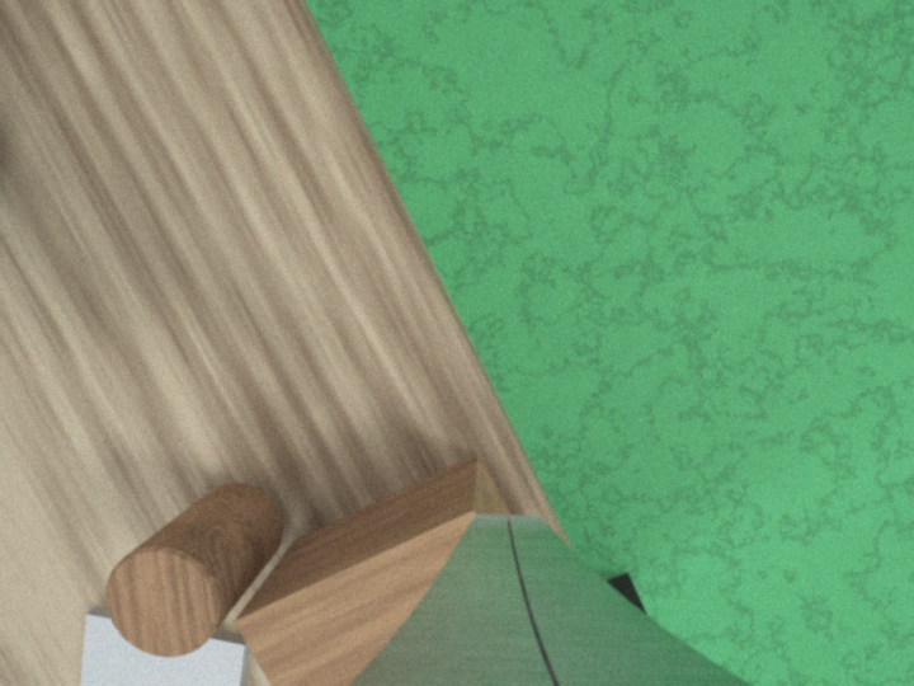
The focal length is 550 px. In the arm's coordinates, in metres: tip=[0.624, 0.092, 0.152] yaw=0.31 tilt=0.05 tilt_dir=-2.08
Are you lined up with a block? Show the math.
Block: pixel (361, 578)
Where the gripper would land: (500, 421)
Offset right in the image: about -0.045 m
Offset up in the image: about -0.039 m
Image right, in the arm's axes = (cos(yaw), sin(yaw)) = (cos(0.31), sin(0.31)) = (0.952, 0.305)
Image up, in the arm's axes = (-sin(yaw), cos(yaw)) = (-0.305, 0.952)
Move = offset right * image right + offset up * image up = -0.045 * (0.952, 0.305) + (-0.039) * (-0.305, 0.952) = (-0.031, -0.051) m
Goal = tip + move = (0.624, 0.092) + (-0.031, -0.051) = (0.593, 0.041) m
Length of the move = sqrt((-0.031)^2 + (-0.051)^2) = 0.060 m
Lined up (within 0.02 m)? 0.060 >= 0.02, so no
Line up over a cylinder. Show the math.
Cylinder: pixel (193, 571)
Where the gripper would land: (500, 421)
Offset right in the image: about -0.099 m
Offset up in the image: about -0.038 m
Image right, in the arm's axes = (cos(yaw), sin(yaw)) = (cos(0.31), sin(0.31)) = (0.952, 0.305)
Image up, in the arm's axes = (-sin(yaw), cos(yaw)) = (-0.305, 0.952)
Move = offset right * image right + offset up * image up = -0.099 * (0.952, 0.305) + (-0.038) * (-0.305, 0.952) = (-0.083, -0.066) m
Goal = tip + move = (0.624, 0.092) + (-0.083, -0.066) = (0.541, 0.026) m
Length of the move = sqrt((-0.083)^2 + (-0.066)^2) = 0.106 m
Lined up already (within 0.02 m)? 0.106 >= 0.02, so no
